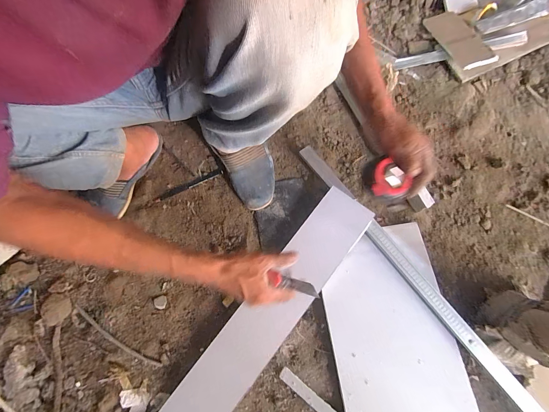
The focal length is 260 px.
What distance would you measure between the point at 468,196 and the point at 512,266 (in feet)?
0.531

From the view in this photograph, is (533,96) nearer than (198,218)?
No

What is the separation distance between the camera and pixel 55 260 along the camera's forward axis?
55.2 cm

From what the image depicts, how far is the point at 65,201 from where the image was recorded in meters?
0.285

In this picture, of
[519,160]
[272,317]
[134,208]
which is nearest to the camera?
[272,317]

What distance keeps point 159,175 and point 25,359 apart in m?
0.431

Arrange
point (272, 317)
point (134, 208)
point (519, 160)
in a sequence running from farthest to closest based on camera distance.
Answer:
point (519, 160)
point (134, 208)
point (272, 317)

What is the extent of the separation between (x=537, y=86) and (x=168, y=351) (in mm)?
1051

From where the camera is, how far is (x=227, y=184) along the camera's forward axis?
59.0cm

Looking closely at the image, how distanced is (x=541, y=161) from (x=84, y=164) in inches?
37.03

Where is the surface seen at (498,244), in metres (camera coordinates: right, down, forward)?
(0.468, 0.080, 0.568)

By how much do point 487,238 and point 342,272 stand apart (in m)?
0.328

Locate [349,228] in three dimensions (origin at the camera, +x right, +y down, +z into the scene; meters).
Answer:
(0.146, 0.043, 0.524)

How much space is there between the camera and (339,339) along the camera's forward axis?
0.485 meters

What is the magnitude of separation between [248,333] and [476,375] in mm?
428

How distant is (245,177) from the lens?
0.549 meters

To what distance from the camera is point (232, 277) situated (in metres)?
0.343

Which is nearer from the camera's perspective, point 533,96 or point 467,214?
point 467,214

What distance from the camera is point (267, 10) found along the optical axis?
15.7 cm

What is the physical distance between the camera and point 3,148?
0.220 meters

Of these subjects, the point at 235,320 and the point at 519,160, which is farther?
the point at 519,160

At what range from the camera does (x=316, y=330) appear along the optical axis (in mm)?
507

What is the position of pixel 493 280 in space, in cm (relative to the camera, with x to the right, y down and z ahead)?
(43.5, 14.8, 54.0)
